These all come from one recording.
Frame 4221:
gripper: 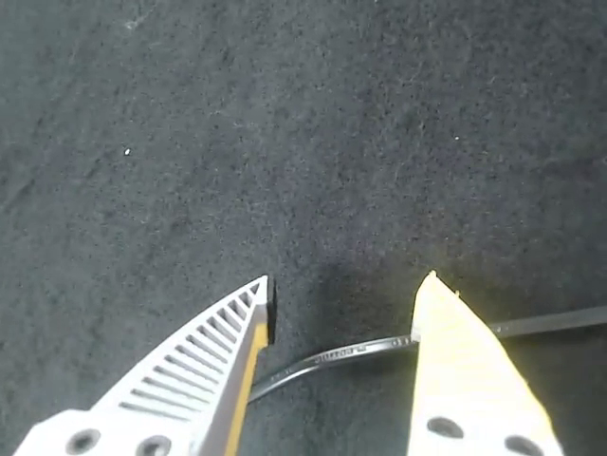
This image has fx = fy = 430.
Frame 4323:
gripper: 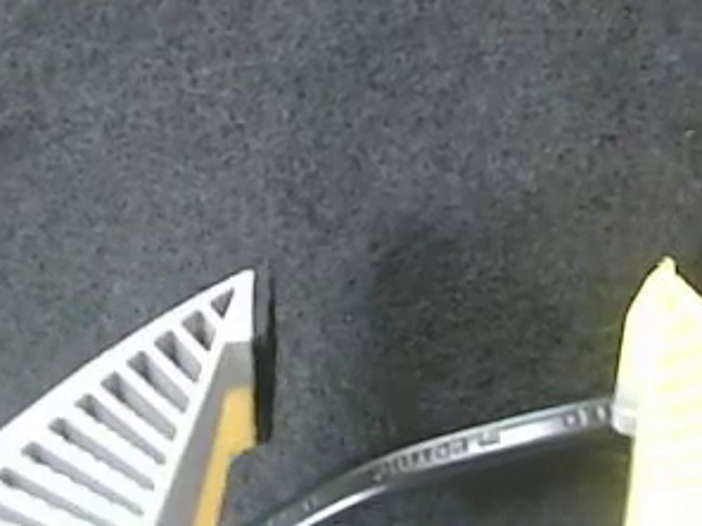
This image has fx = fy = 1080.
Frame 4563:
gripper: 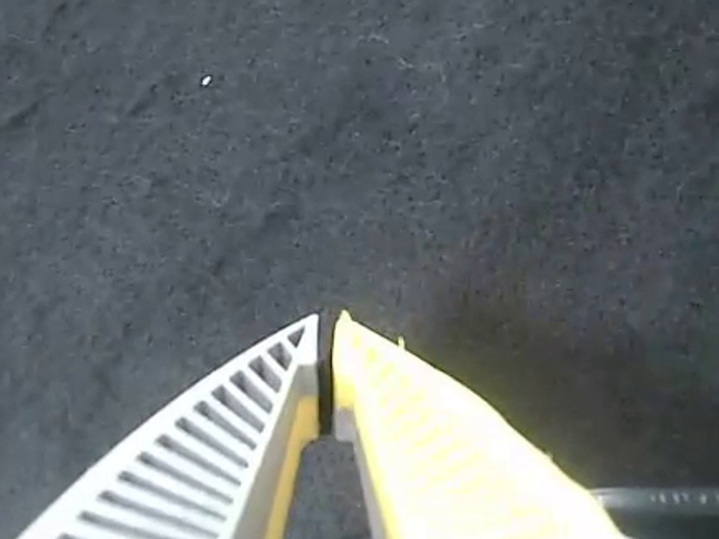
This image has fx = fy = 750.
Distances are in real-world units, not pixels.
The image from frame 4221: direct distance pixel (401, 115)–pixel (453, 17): 3.6 cm
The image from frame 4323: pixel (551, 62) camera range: 13.6 cm
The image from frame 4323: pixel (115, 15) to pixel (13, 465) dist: 7.5 cm
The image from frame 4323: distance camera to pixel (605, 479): 13.6 cm
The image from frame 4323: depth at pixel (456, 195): 13.9 cm
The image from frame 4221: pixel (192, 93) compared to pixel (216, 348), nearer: pixel (216, 348)
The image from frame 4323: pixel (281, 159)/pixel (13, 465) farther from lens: pixel (281, 159)
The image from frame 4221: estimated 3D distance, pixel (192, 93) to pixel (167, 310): 8.0 cm
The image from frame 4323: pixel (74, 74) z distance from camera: 15.0 cm
